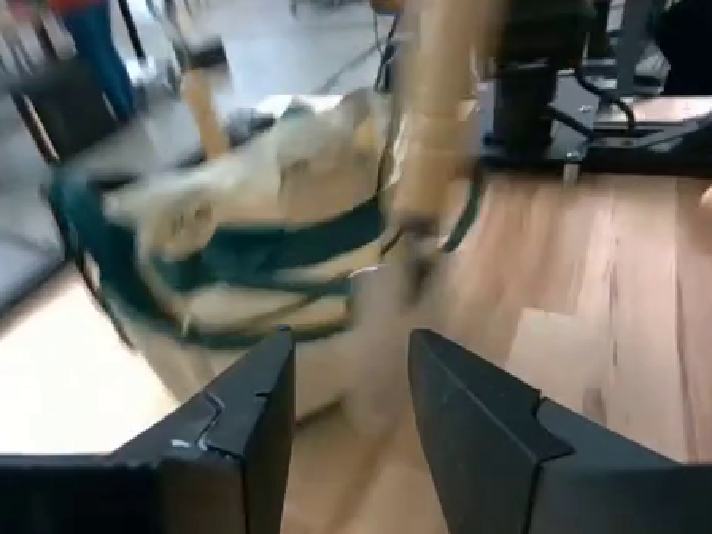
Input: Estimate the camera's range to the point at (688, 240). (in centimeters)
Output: about 41.0 centimeters
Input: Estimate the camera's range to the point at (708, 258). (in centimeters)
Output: about 39.2 centimeters
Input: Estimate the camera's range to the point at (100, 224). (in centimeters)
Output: about 24.2 centimeters
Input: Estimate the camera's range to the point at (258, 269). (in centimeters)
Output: about 24.5 centimeters
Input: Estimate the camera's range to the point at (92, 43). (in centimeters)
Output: about 291.0 centimeters
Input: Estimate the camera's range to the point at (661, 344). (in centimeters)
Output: about 33.4 centimeters
